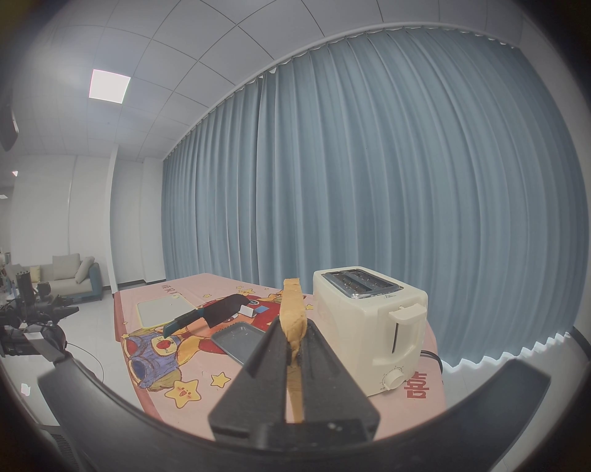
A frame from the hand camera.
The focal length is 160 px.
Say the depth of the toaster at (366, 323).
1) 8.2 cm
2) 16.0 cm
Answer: 2
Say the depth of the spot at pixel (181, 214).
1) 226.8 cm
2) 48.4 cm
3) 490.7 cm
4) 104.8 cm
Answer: 1
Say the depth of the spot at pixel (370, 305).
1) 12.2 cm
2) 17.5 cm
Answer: 2
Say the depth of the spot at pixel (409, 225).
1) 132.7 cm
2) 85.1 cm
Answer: 2
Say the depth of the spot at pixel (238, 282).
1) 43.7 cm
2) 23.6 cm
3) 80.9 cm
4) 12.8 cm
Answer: 3
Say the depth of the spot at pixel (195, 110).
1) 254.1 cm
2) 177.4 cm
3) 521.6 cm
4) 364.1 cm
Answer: 2
